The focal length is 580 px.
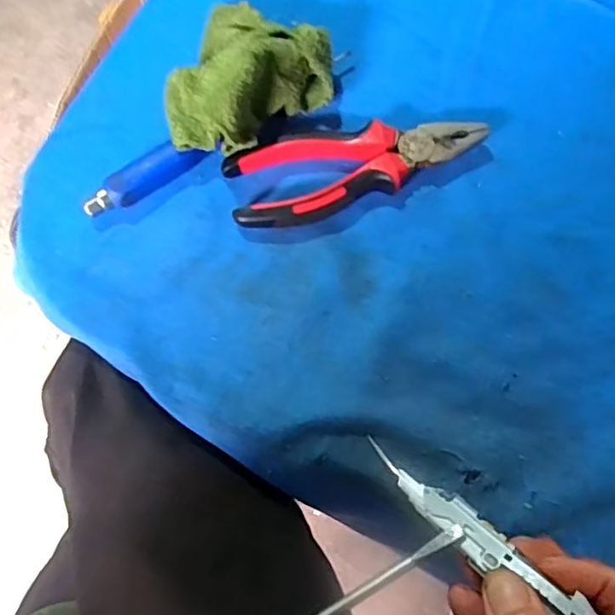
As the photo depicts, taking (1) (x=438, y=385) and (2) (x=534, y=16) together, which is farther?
(2) (x=534, y=16)

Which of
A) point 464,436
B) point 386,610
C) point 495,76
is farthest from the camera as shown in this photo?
point 386,610

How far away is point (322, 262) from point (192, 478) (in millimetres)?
144

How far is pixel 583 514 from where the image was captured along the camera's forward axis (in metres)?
0.304

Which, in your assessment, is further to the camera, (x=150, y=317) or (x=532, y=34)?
(x=532, y=34)

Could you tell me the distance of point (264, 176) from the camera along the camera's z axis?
35.6 cm

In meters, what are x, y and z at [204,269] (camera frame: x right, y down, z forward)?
(-0.061, -0.023, 0.345)

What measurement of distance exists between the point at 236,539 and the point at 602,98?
36.3 centimetres

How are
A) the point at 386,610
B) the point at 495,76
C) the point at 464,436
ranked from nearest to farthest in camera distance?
the point at 464,436, the point at 495,76, the point at 386,610

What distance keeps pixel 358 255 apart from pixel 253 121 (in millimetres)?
105

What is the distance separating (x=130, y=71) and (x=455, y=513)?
1.067 feet

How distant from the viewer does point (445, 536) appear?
0.271 m

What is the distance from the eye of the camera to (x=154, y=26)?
383 mm

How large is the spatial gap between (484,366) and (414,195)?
0.112 meters

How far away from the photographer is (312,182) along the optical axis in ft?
1.185

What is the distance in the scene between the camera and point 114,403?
33.2 centimetres

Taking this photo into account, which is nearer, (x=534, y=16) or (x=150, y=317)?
(x=150, y=317)

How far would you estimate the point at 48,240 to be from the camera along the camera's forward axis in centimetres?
34.4

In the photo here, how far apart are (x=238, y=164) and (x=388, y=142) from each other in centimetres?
9.2

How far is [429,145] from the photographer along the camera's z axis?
35.0 centimetres

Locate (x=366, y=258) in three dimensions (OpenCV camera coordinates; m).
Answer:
(0.035, -0.029, 0.345)

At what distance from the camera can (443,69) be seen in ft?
1.263

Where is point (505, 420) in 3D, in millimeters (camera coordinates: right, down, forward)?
(109, 62, 319)
